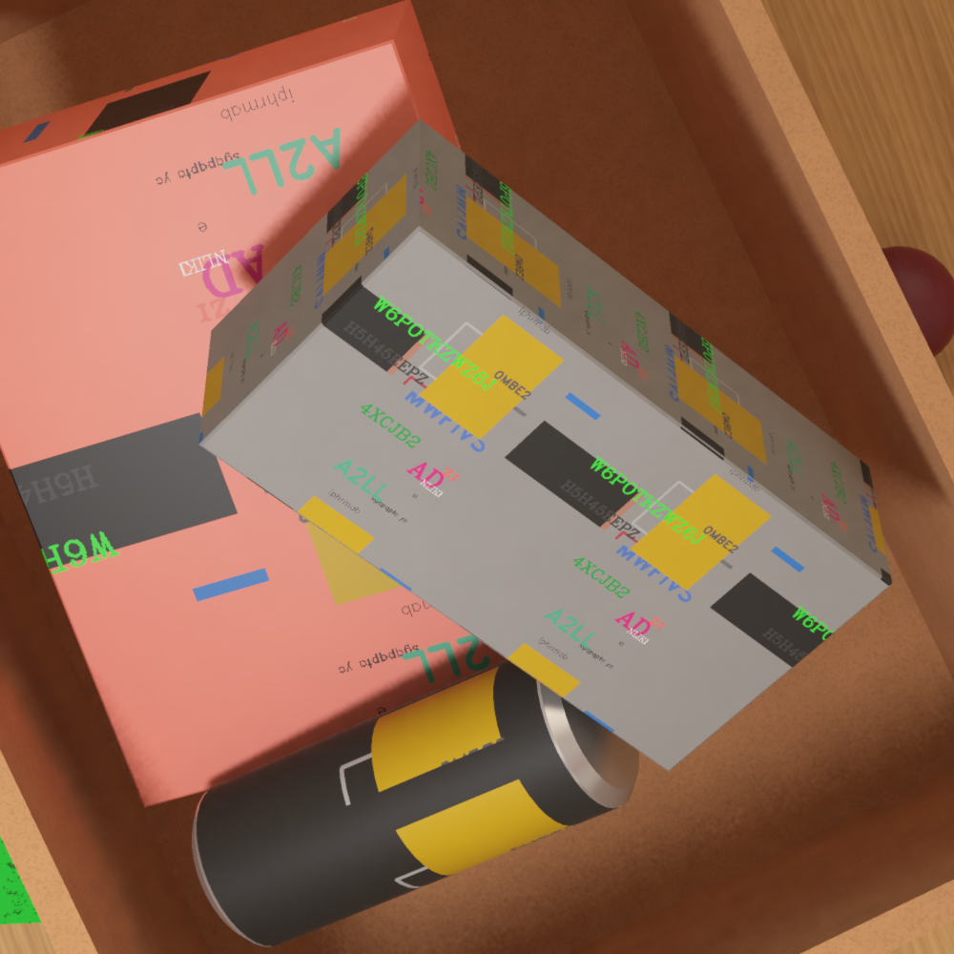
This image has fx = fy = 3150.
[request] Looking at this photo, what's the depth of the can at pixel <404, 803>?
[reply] ~92.8 cm.
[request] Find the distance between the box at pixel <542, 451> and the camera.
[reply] ~85.7 cm.
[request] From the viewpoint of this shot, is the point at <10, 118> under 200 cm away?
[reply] Yes.
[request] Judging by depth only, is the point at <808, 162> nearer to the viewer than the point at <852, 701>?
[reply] Yes.
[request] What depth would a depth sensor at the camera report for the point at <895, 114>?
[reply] ~112.4 cm.
